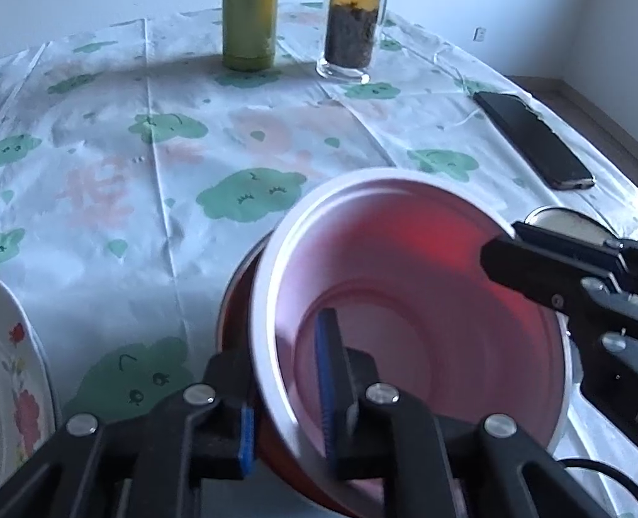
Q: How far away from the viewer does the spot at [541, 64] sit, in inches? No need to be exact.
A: 93
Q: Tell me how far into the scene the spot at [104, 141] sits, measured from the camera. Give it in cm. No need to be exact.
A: 27
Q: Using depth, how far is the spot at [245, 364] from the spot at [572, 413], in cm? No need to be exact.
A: 19
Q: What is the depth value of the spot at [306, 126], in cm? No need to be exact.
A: 30
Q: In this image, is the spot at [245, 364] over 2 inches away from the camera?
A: yes
